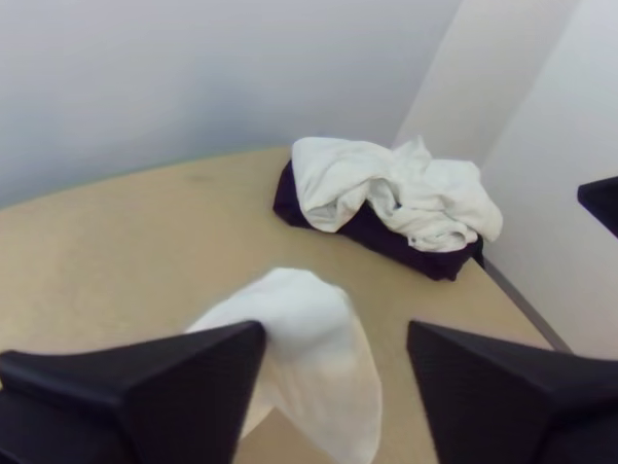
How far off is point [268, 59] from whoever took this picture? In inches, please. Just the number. 19.7
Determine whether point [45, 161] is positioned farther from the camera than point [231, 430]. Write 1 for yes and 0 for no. 1
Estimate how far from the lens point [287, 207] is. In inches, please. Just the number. 17.2
